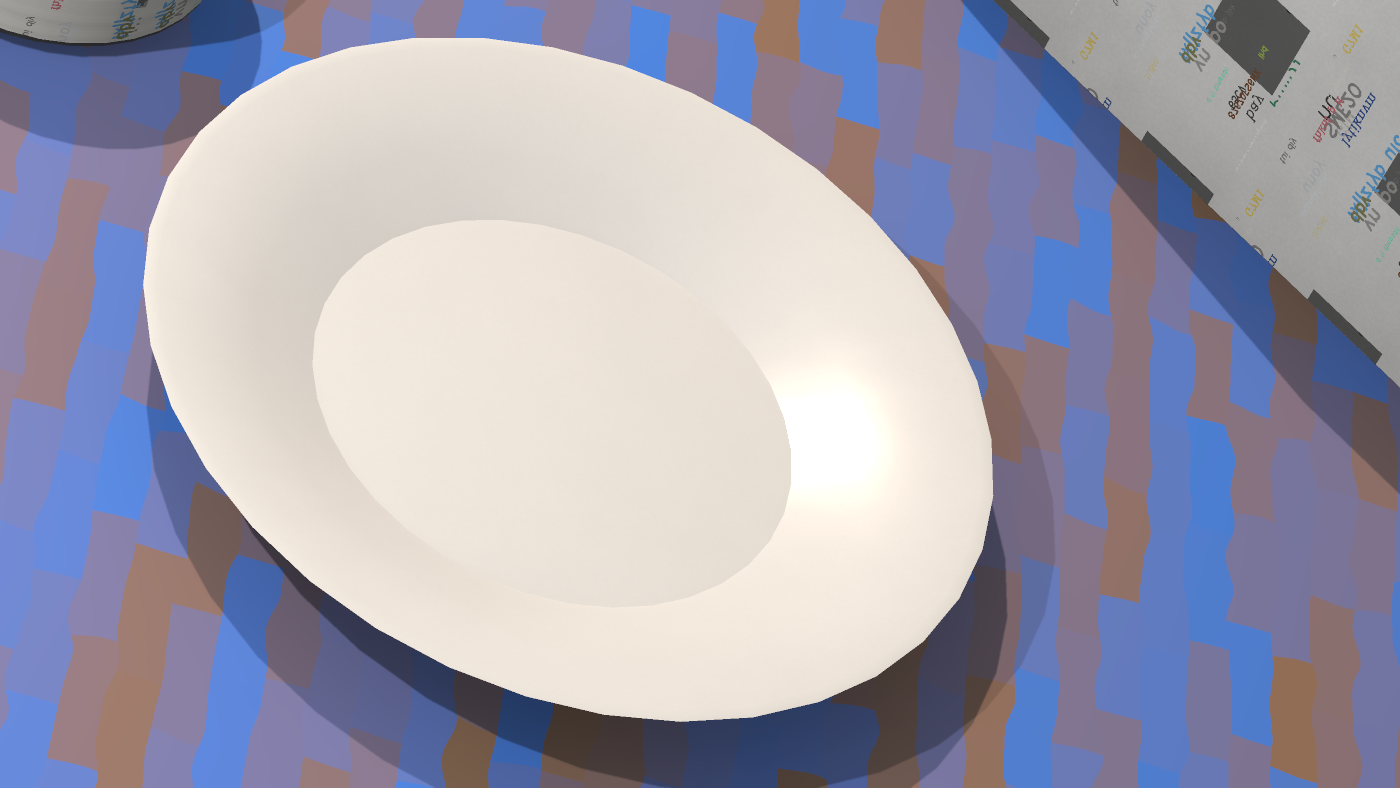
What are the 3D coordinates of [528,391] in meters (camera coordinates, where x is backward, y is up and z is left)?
(-1.266, 0.001, 0.037)

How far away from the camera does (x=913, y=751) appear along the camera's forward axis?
4.071 ft

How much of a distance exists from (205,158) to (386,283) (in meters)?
0.049

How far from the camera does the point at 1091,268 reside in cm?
136.1

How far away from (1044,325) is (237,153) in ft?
0.653

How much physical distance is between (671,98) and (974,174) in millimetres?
86

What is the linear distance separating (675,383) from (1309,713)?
158 mm

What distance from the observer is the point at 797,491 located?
1273 millimetres

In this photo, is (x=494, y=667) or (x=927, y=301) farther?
(x=927, y=301)

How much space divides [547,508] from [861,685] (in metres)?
0.077

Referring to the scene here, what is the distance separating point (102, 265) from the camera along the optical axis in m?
1.253

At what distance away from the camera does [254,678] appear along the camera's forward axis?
1.192 meters

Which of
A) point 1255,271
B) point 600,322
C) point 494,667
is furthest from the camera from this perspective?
point 1255,271

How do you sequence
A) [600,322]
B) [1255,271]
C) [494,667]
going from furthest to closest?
1. [1255,271]
2. [600,322]
3. [494,667]

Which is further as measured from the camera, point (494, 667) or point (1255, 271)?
point (1255, 271)

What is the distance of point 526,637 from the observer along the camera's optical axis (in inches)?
47.56

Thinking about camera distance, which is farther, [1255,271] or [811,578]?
[1255,271]

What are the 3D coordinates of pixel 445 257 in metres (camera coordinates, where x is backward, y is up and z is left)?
(-1.285, 0.030, 0.056)

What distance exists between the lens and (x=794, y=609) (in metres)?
1.241

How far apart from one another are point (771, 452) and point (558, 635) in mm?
88

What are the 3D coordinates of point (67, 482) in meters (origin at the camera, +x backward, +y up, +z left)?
(-1.209, -0.018, 0.131)

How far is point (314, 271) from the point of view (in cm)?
126.5

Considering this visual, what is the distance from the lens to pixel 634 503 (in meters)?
1.255
